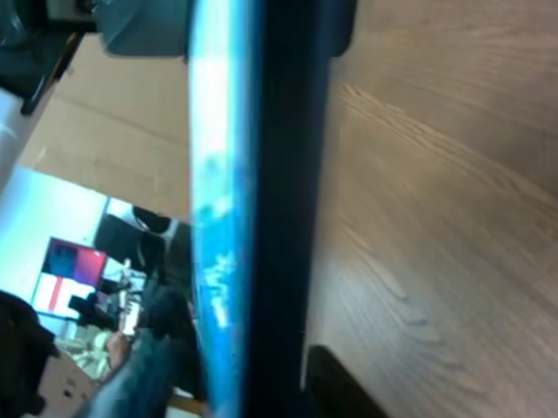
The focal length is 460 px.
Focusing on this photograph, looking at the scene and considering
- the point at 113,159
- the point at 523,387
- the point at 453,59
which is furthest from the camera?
the point at 113,159

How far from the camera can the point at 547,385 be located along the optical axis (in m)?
0.343

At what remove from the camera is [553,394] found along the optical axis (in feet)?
1.107

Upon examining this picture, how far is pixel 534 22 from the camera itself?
0.459 meters

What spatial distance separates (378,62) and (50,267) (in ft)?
10.092

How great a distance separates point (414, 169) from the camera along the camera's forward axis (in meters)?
0.560

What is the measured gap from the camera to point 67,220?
3.416 meters

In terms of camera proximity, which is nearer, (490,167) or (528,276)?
(528,276)

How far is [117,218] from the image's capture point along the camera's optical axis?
327.7cm

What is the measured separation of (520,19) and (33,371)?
1.774 feet

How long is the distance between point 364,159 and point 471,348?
326 millimetres

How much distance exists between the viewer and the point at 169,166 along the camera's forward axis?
90.0 cm

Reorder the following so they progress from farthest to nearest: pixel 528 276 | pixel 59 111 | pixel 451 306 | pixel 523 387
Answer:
pixel 59 111
pixel 451 306
pixel 528 276
pixel 523 387

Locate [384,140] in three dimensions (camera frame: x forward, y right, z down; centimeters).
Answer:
(63.9, 14.2, -9.3)

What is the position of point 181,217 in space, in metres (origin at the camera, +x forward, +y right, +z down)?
(0.941, -0.200, 0.017)

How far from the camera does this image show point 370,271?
574 millimetres

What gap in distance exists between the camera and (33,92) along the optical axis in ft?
0.714

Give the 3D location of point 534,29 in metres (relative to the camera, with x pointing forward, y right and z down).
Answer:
(0.456, 0.244, -0.173)

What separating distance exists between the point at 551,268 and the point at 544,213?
4.7 cm

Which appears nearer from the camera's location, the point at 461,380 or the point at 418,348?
the point at 461,380

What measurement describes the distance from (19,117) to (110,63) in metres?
0.643

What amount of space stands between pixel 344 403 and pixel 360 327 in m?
0.507

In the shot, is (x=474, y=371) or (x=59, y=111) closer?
(x=474, y=371)
